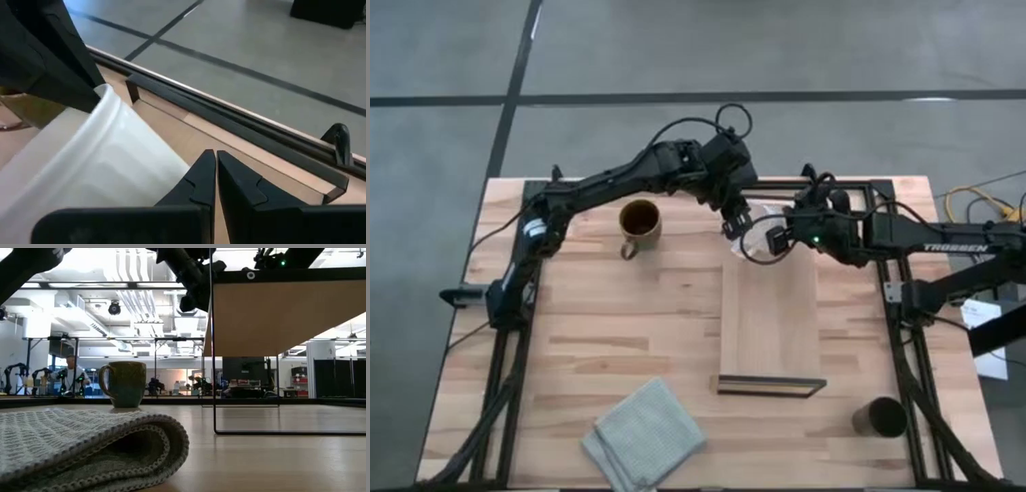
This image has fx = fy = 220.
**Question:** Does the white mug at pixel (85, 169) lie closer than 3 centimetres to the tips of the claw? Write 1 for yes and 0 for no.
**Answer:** 0

